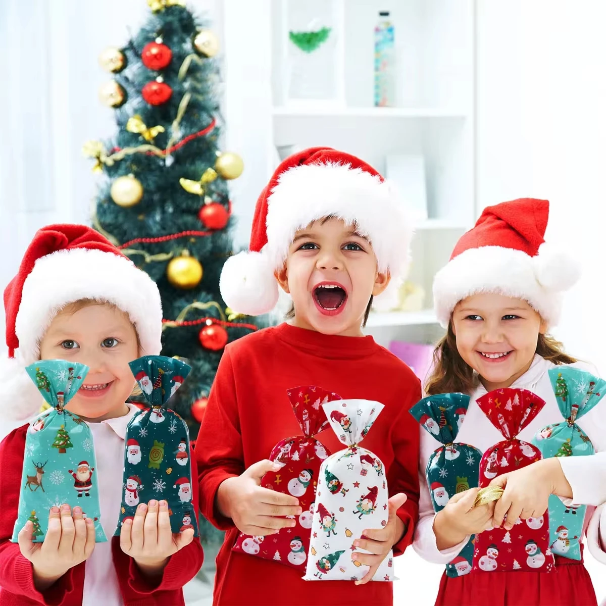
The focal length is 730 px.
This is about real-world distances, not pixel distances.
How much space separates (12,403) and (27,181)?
2023 millimetres

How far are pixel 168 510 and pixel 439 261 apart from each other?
2825 mm

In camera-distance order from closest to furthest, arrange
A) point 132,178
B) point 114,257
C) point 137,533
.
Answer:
point 137,533 → point 114,257 → point 132,178

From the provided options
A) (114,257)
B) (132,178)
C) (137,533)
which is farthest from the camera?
(132,178)

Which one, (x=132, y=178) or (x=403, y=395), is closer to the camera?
(x=403, y=395)

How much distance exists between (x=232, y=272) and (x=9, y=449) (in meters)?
0.55

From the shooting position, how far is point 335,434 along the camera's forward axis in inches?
53.7

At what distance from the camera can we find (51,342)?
4.17ft

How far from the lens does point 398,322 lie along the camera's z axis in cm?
338

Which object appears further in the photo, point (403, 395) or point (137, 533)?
point (403, 395)

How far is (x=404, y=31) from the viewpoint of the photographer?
146 inches

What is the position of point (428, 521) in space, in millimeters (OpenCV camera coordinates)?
(218, 381, 1266)

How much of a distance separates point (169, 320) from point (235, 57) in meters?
1.34

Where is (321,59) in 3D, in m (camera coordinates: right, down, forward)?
(0.09, -1.14, 3.41)

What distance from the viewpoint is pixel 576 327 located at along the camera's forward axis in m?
3.05

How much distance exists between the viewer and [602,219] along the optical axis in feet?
9.32

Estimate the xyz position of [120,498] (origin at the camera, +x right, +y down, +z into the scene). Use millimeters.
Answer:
(-312, 334, 1245)

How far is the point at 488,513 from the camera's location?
1093 mm

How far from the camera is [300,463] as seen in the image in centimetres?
118

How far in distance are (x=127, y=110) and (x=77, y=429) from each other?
2.07 meters

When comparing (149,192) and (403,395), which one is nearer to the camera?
(403,395)

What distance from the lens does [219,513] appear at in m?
1.28

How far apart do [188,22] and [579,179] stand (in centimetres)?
165
